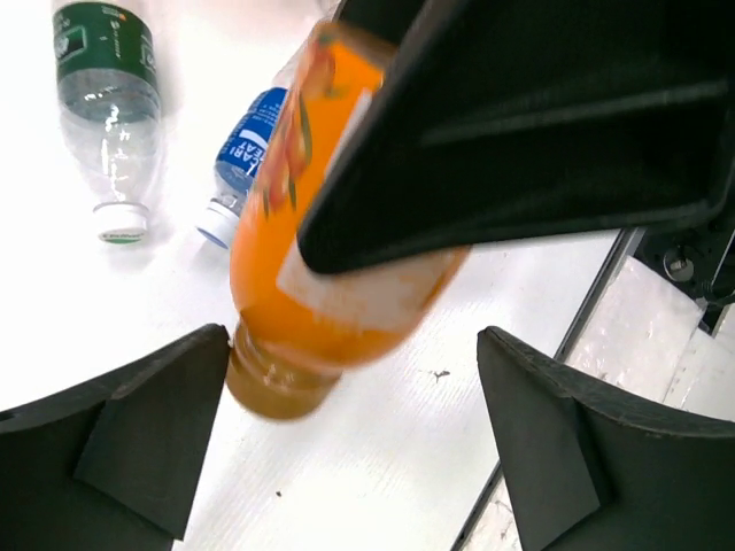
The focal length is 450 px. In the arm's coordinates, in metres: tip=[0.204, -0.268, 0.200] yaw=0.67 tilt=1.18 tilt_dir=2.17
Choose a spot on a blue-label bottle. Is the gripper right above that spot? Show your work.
Blue-label bottle: pixel (247, 149)
Spot straight below the gripper: (353, 330)
Offset right in the picture ≈ -0.057 m
Offset up in the picture ≈ 0.142 m
Picture right, in the arm's axes = (cos(yaw), sin(yaw)) = (cos(0.67), sin(0.67)) = (0.784, 0.621)
Picture up, in the arm's axes = (-sin(yaw), cos(yaw)) = (-0.621, 0.784)
Move = offset right × picture right + offset up × picture up = -0.057 × (0.784, 0.621) + 0.142 × (-0.621, 0.784) = (-0.133, 0.076) m
New position = tip + move = (0.204, -0.268) + (-0.133, 0.076) = (0.071, -0.192) m
Length of the move = √((-0.133)² + 0.076²) = 0.153 m
Lined up (within 0.02 m)? 0.153 ≥ 0.02, so no
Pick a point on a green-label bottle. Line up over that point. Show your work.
Green-label bottle: pixel (110, 110)
Spot straight below the gripper: (353, 330)
Offset right in the picture ≈ -0.150 m
Offset up in the picture ≈ 0.170 m
Picture right, in the arm's axes = (cos(yaw), sin(yaw)) = (cos(0.67), sin(0.67)) = (0.784, 0.621)
Picture up, in the arm's axes = (-sin(yaw), cos(yaw)) = (-0.621, 0.784)
Move = offset right × picture right + offset up × picture up = -0.150 × (0.784, 0.621) + 0.170 × (-0.621, 0.784) = (-0.223, 0.040) m
New position = tip + move = (0.204, -0.268) + (-0.223, 0.040) = (-0.019, -0.228) m
Length of the move = √((-0.223)² + 0.040²) = 0.227 m
Lined up before the move (within 0.02 m)? 0.227 ≥ 0.02, so no
